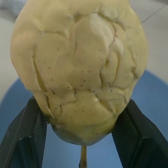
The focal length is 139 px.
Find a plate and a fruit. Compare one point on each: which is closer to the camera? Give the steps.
Plate: pixel (158, 98), depth ~ 15.7 cm
Fruit: pixel (78, 70), depth ~ 5.5 cm
Depths: 5.5 < 15.7
Closer: fruit
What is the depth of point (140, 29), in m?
0.062
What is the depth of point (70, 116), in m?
0.062
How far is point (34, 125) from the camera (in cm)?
6.2
